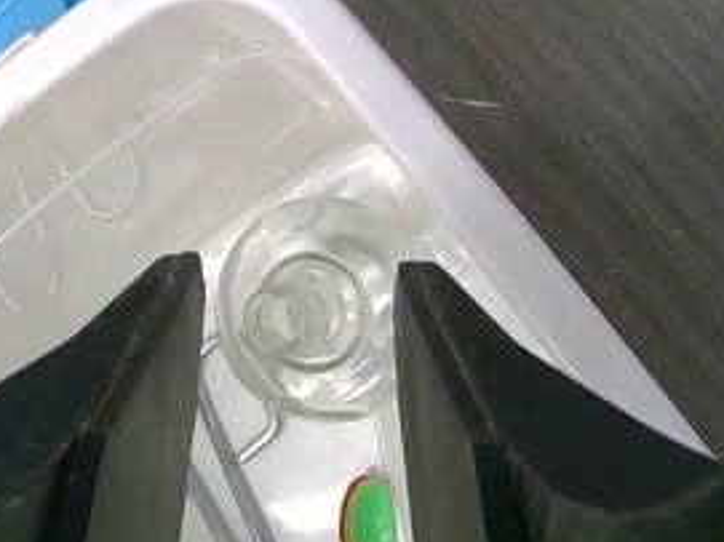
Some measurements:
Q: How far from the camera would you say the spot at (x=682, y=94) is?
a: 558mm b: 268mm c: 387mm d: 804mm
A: c: 387mm
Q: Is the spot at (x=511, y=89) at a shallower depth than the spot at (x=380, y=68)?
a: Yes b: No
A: b: No
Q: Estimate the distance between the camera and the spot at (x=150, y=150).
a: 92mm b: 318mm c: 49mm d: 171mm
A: b: 318mm
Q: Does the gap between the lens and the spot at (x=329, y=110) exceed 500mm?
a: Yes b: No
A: b: No
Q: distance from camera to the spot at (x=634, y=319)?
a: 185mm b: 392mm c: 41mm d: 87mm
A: b: 392mm
